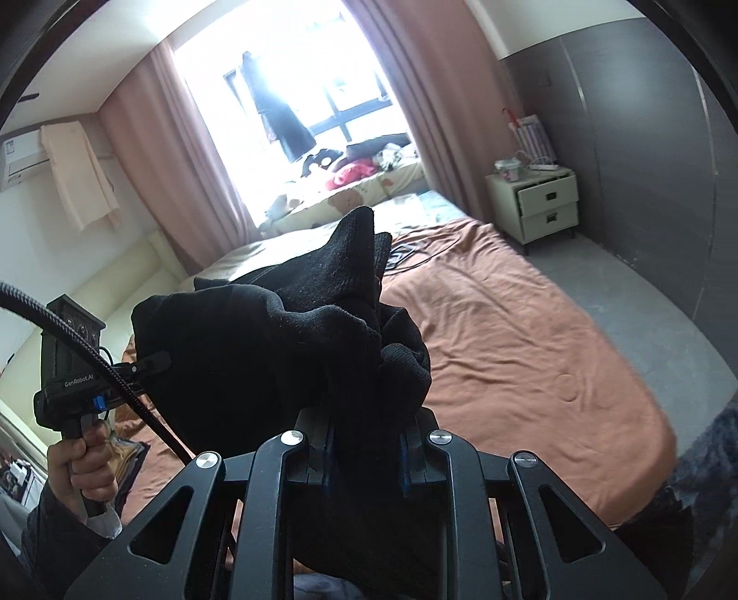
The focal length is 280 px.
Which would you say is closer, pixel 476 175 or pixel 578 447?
pixel 578 447

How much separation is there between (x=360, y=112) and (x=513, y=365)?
7.376 ft

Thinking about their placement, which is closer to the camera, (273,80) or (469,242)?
(469,242)

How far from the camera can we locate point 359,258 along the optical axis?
120 mm

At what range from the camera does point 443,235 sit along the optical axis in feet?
3.034

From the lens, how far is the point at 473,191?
1629 millimetres

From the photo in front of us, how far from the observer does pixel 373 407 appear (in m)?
0.095

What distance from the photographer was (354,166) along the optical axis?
181.4 cm

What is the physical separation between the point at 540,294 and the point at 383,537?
2.029ft

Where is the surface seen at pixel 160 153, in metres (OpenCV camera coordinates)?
(-1.489, -1.156, 1.478)

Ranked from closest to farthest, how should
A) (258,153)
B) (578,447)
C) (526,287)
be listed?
1. (578,447)
2. (526,287)
3. (258,153)

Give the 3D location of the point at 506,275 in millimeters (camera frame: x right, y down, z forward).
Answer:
(346, -94, 661)

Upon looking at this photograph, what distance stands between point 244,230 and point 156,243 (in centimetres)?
77.1

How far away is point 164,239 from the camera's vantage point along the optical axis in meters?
1.861

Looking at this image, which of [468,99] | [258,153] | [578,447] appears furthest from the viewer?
[258,153]

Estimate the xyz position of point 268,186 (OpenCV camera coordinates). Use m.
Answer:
(-0.777, -1.008, 2.084)

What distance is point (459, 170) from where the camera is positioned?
1.584 meters

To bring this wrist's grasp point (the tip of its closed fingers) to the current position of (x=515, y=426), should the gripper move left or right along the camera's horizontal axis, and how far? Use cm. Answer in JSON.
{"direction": "right", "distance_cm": 22.6}

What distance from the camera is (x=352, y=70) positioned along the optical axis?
5.608 feet

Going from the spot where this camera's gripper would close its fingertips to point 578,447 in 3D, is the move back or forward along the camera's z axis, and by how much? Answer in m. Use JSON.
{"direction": "forward", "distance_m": 0.167}

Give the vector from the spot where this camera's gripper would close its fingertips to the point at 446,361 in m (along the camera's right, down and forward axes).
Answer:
(0.152, 0.054, 0.409)

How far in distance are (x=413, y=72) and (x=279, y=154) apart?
4.099ft

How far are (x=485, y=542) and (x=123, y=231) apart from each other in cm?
243.2

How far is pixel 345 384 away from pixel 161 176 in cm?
234.1

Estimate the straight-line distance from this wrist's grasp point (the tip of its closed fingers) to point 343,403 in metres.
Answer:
0.038

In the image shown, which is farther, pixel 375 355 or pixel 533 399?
pixel 533 399

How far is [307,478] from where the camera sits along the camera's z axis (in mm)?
67
